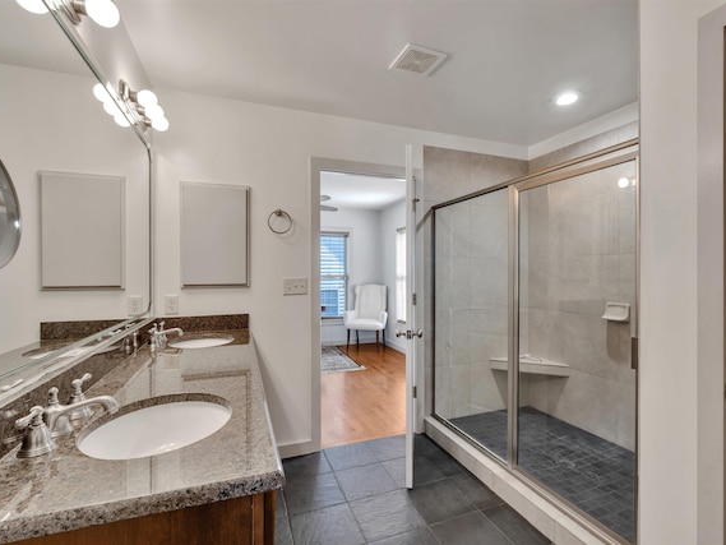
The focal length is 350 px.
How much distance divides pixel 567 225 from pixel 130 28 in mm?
2807

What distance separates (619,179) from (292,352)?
2443 mm

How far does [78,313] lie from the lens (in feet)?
4.37

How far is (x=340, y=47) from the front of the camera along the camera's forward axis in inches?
70.3

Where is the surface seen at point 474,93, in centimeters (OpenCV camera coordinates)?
(71, -114, 224)

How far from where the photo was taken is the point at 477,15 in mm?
1544

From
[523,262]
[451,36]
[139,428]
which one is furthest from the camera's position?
[523,262]

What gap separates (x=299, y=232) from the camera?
250 cm

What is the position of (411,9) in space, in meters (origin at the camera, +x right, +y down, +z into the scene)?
(0.21, -1.13, 1.51)

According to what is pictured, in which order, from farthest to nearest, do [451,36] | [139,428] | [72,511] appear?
1. [451,36]
2. [139,428]
3. [72,511]

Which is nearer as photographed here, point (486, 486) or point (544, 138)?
point (486, 486)

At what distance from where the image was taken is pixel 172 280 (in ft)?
7.34

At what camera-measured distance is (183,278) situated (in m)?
2.25

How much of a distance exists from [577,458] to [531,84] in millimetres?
2343

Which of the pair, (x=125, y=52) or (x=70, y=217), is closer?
(x=70, y=217)

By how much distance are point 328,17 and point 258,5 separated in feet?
0.97

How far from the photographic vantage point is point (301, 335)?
98.9 inches

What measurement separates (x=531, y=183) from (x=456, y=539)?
2008mm

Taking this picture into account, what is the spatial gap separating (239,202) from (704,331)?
2.36m

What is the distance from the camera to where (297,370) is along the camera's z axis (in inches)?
98.4

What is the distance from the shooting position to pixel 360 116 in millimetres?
2594

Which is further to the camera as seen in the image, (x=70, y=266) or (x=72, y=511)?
(x=70, y=266)

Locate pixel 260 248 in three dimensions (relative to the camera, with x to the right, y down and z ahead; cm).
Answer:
(-69, -16, 242)
